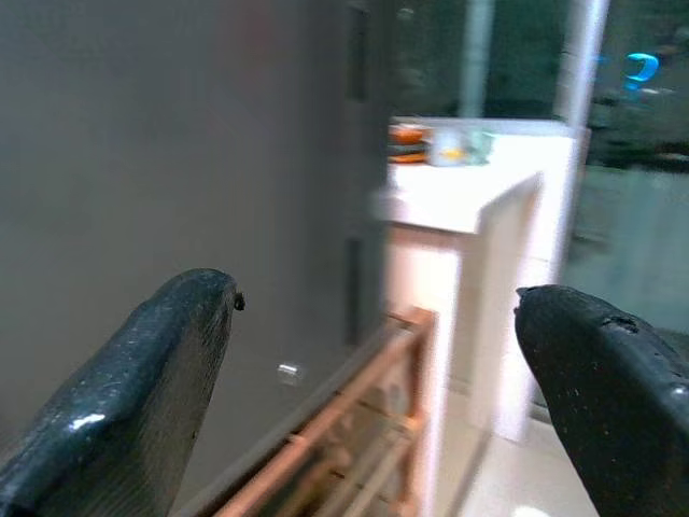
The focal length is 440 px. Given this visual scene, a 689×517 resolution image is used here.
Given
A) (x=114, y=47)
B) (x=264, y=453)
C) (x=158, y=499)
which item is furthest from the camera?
(x=264, y=453)

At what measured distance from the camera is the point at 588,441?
0.247 ft

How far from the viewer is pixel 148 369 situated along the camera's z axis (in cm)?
6.0

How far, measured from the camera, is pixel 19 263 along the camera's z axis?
7.32 inches

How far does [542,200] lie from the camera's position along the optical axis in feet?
3.243

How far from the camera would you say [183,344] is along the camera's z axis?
70 mm

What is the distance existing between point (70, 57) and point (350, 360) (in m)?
0.359

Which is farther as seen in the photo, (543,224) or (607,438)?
(543,224)

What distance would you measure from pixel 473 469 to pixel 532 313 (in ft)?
3.829

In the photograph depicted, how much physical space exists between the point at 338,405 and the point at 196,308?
37.9cm

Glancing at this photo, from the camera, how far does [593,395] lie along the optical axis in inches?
2.87

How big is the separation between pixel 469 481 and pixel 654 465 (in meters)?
1.156

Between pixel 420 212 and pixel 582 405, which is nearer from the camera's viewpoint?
pixel 582 405

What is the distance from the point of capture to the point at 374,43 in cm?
38.6

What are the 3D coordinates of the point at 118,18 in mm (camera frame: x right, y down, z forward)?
(-104, -110, 201)

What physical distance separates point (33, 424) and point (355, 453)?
577 millimetres

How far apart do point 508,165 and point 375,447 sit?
0.652m

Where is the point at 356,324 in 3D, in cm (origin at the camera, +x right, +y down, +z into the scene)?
(1.5, 7.4, 46.3)

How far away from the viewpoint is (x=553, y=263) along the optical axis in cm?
101.6

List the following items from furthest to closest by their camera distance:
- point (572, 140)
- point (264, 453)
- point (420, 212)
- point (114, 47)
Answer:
point (572, 140) → point (420, 212) → point (264, 453) → point (114, 47)

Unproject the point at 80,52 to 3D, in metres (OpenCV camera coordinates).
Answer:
(-0.115, -0.089, 0.190)

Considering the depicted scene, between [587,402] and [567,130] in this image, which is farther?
[567,130]

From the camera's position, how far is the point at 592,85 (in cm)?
94.9
